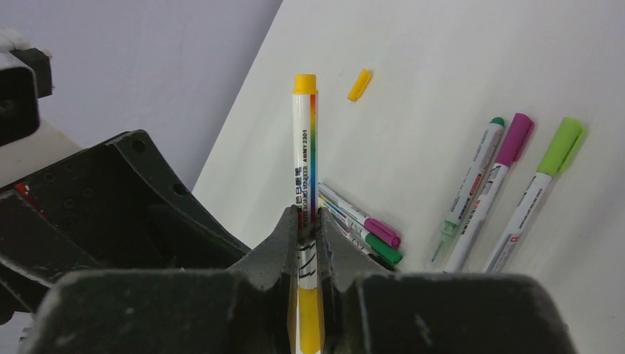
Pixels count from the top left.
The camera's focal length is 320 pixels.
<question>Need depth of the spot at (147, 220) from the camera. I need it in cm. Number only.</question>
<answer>18.4</answer>
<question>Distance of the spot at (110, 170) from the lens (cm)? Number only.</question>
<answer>17.2</answer>
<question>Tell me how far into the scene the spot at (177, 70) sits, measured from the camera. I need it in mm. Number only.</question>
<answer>674</answer>
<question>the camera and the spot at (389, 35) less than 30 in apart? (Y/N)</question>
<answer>Y</answer>
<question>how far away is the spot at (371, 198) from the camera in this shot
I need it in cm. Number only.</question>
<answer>33.5</answer>
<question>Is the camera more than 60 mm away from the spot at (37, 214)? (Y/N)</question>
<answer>Y</answer>
